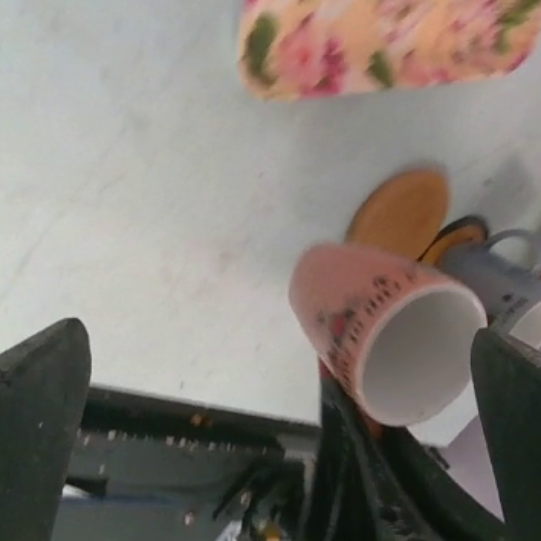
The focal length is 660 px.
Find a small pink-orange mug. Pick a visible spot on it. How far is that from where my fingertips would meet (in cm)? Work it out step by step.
Where the fingertips would meet: at (276, 342), depth ~ 14.9 cm
Small pink-orange mug: at (388, 315), depth ~ 26.5 cm
Forward = object depth - fingertip depth = 26.5 - 14.9 = 11.6 cm
Right of the fingertips ~ 4.3 cm
Down from the fingertips ~ 0.3 cm
Total distance = sqrt(forward**2 + right**2 + down**2) = sqrt(11.6**2 + 4.3**2 + 0.3**2) = 12.4 cm
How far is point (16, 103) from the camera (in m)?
0.263
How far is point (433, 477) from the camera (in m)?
0.285
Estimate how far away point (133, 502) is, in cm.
48.6
